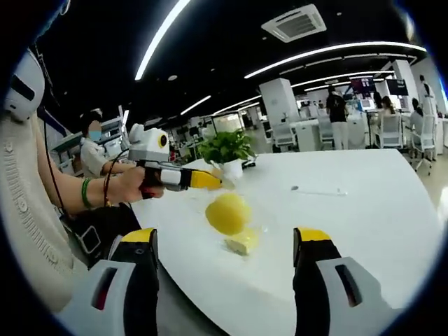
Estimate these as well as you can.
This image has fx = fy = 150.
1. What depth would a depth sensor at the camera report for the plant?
About 35.2 in from the camera.
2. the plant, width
About 7.4 in across.
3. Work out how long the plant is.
About 13.1 in.
